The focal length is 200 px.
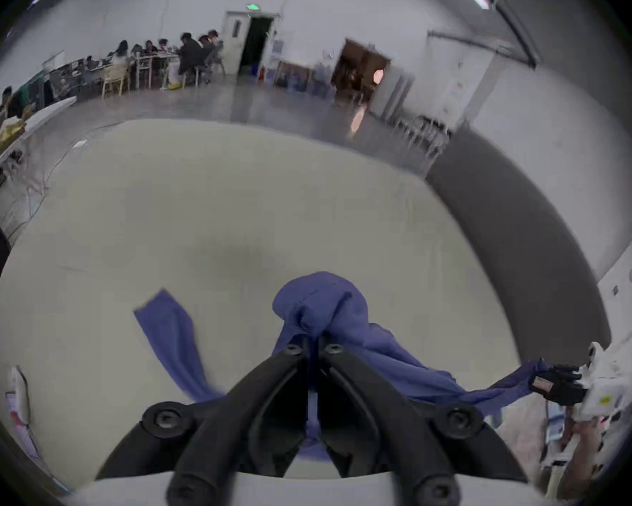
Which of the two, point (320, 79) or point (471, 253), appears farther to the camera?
point (320, 79)

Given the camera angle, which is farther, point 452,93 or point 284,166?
point 452,93

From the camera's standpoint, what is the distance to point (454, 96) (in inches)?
183.63

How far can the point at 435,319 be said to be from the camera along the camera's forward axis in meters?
0.54

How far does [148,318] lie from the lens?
0.956ft

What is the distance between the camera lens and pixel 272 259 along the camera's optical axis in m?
0.48

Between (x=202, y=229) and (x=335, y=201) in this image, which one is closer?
(x=202, y=229)

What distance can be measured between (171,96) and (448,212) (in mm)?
4185

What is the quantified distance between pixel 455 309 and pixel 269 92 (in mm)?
5034

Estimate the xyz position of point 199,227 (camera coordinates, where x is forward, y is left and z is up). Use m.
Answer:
(0.454, 0.290, 0.062)

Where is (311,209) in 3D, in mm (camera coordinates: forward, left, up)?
(638, 13, 139)

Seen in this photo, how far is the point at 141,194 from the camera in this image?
0.44m

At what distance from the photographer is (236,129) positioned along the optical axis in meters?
0.83

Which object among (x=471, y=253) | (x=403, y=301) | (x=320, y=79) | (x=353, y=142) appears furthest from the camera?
(x=320, y=79)

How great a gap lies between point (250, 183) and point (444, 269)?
781 millimetres

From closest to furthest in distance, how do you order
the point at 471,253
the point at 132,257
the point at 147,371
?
the point at 147,371 < the point at 132,257 < the point at 471,253

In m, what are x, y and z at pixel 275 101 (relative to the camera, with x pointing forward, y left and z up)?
(3.182, 0.754, 2.910)

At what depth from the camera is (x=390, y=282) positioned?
56.6 centimetres

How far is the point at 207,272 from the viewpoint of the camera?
1.308 feet

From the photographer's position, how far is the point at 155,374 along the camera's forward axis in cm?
24.4

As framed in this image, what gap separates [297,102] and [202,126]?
3856mm

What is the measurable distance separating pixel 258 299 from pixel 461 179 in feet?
4.14

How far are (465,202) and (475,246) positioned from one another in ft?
0.88
